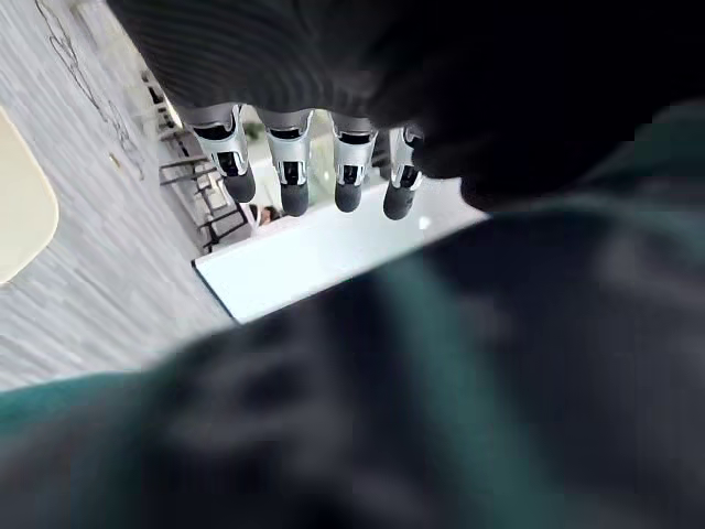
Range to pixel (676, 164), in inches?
2.9 in

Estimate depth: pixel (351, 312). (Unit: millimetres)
66 mm

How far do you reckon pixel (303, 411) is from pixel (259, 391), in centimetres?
1.0 cm

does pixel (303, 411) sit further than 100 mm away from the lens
No

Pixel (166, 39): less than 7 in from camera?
Yes

